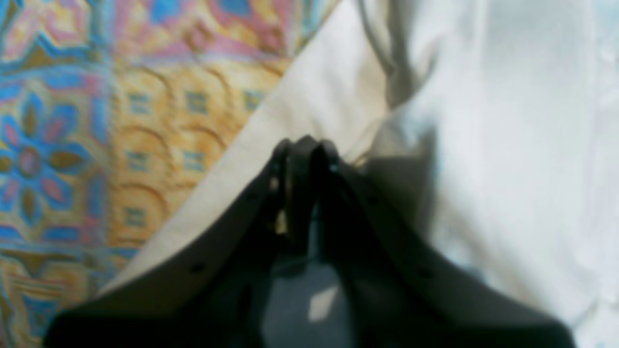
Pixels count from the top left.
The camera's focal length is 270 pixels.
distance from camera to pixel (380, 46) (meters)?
approx. 0.113 meters
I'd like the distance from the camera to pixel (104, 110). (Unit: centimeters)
approx. 12.2 centimeters
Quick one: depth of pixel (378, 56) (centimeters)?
approx. 11.5 centimeters
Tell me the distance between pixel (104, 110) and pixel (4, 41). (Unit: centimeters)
approx. 6.1 centimeters
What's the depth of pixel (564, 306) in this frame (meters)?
approx. 0.112 meters
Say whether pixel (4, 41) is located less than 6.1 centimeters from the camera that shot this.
no
